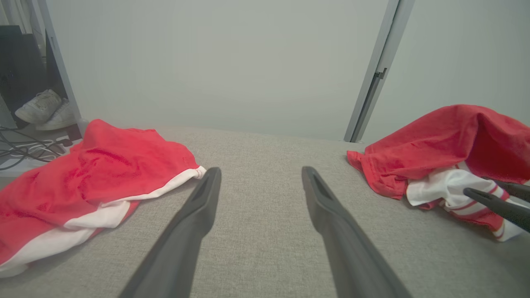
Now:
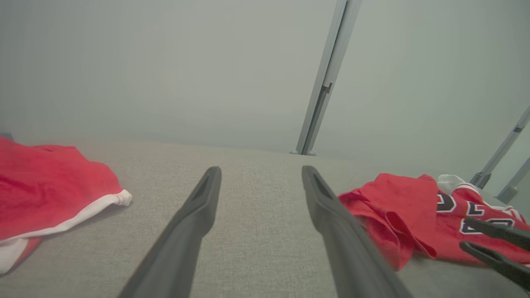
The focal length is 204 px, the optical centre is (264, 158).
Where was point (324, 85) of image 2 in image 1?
[377, 71]
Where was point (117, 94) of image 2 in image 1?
[177, 86]
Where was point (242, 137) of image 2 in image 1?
[289, 126]
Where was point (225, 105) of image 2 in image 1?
[274, 94]
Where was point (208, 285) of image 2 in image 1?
[280, 251]
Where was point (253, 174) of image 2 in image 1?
[309, 158]
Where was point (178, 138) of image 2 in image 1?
[229, 127]
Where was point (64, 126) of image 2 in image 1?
[133, 116]
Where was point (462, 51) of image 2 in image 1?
out of view
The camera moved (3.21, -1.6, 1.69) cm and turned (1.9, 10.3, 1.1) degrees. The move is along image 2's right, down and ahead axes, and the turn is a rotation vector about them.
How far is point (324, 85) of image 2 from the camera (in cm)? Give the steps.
In image 1: (377, 71)
Lens distortion: small
Corrected for the turn = (377, 71) rotated by (-1.9, -10.3, -1.1) degrees = (330, 83)
Shift in x = 330 - 324 = 6 px, too small to triangulate
Depth by eye ≈ 68.7 cm
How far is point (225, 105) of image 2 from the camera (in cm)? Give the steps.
In image 1: (274, 94)
Lens distortion: small
Corrected for the turn = (274, 94) rotated by (-1.9, -10.3, -1.1) degrees = (236, 101)
Shift in x = 236 - 225 = 11 px
Pixels from centre = 236 - 264 = -28 px
Depth = (focal length × move right - pixels from centre × move ahead) / shift = (204 × 3.21 - (-28) × 1.69) / 11 = (654.84 - (-47.32)) / 11 = 702.16 / 11 = 63.8 cm
